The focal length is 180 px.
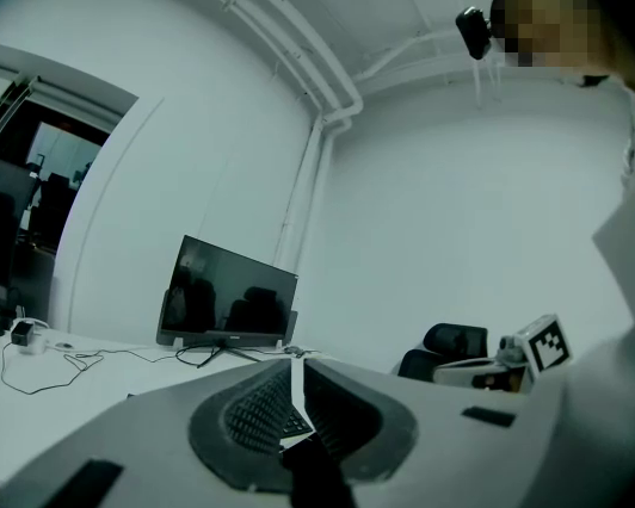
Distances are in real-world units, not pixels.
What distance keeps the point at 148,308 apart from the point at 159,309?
0.156ft

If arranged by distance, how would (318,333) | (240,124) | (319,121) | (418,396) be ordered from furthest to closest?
(319,121), (318,333), (240,124), (418,396)

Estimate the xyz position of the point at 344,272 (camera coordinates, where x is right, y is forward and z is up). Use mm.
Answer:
(197, 1304, -134)

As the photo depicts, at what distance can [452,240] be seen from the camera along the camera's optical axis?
1014mm

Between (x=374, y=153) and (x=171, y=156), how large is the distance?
1.534 m

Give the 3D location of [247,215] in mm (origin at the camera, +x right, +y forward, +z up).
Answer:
(-410, 1009, 236)

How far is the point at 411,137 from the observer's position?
4.500 feet

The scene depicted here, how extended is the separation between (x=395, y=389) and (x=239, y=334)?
79.9 centimetres

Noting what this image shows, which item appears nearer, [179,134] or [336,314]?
[179,134]

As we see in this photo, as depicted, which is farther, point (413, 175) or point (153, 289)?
point (413, 175)

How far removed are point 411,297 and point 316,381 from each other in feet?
3.712

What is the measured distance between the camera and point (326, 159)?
158.7 cm

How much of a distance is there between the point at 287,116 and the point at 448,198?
1.354 metres

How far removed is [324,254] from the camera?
1430 millimetres

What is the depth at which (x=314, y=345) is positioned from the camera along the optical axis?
1232mm

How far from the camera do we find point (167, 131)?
23.82 inches

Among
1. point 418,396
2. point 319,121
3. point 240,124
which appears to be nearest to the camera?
point 418,396

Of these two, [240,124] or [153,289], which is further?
[240,124]

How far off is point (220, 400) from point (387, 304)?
46.59 inches

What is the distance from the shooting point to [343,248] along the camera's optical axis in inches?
53.78

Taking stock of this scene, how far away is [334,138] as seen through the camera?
170.1cm

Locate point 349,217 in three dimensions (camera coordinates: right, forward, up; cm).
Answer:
(25.3, 142.7, 29.0)

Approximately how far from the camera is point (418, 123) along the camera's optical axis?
4.535 ft
